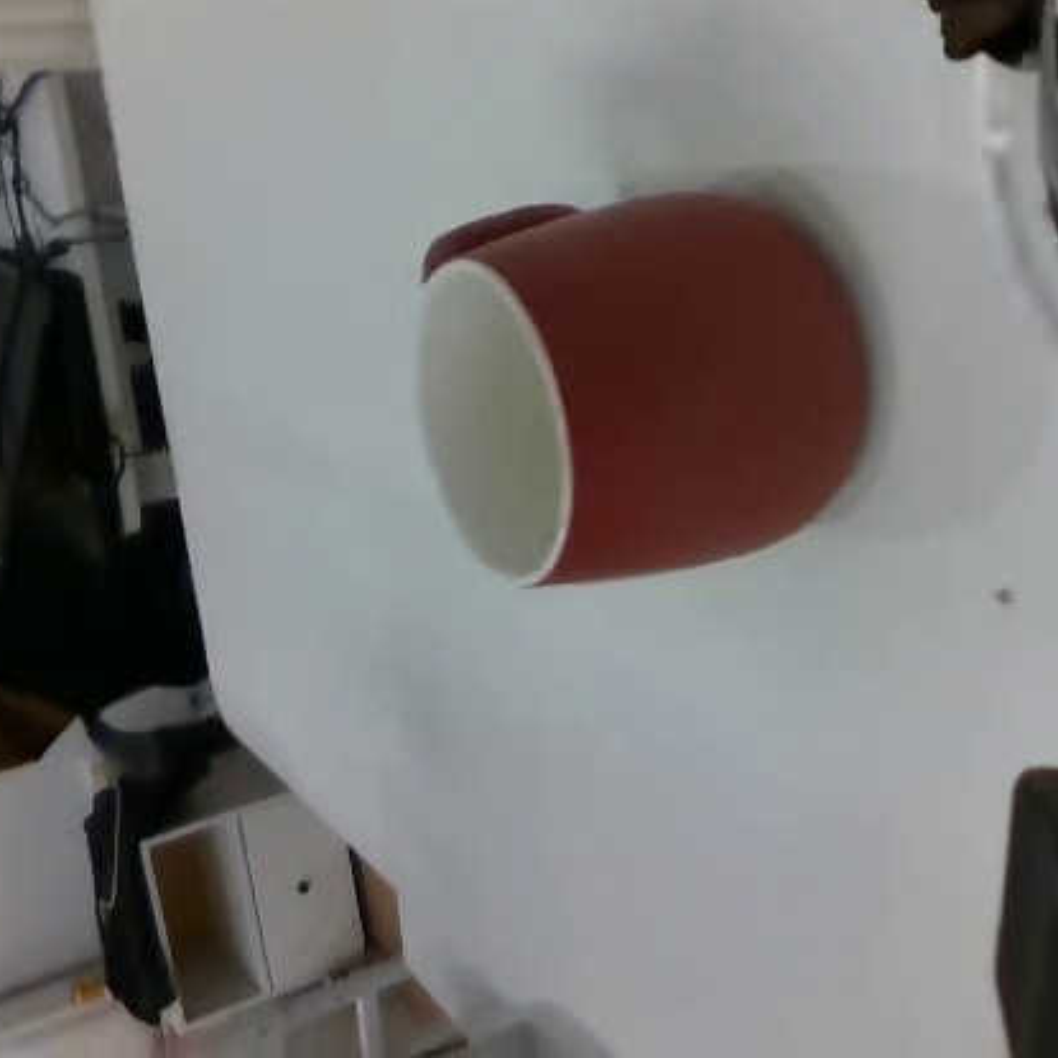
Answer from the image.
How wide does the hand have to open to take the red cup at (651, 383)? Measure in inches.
Approx. 4.4 in.
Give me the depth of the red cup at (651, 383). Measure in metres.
Approx. 0.337 m.
